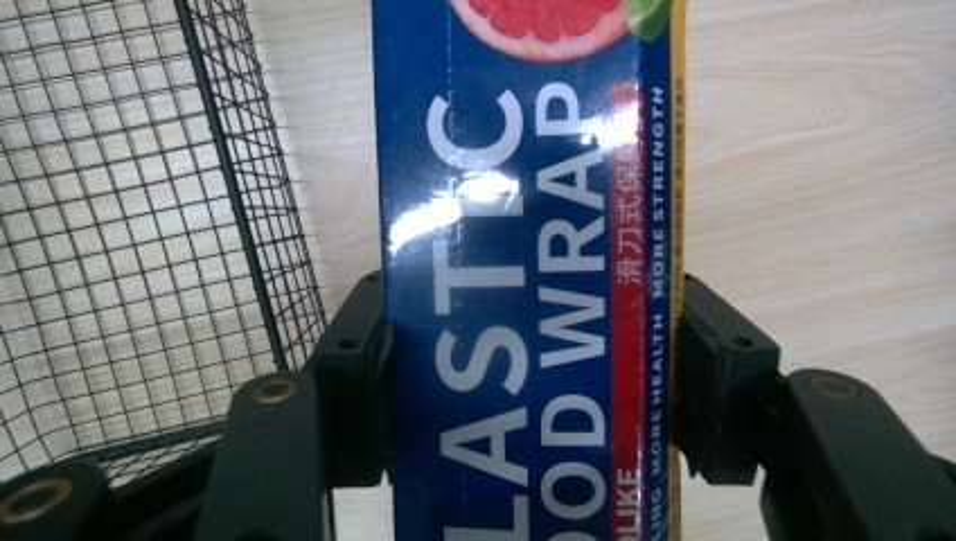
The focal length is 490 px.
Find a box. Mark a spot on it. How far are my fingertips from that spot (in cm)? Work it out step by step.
Where the fingertips would meet: at (520, 303), depth ≈ 11.4 cm
Box: at (528, 89), depth ≈ 7.5 cm
Ahead = object depth - fingertip depth = 7.5 - 11.4 = -3.9 cm
Right of the fingertips ≈ -0.2 cm
Down from the fingertips ≈ -3.5 cm
Distance = sqrt(ahead^2 + right^2 + down^2) = sqrt((-3.9)^2 + (-0.2)^2 + (-3.5)^2) = 5.2 cm
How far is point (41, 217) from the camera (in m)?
0.223
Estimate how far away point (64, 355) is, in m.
0.232
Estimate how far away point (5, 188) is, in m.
0.220
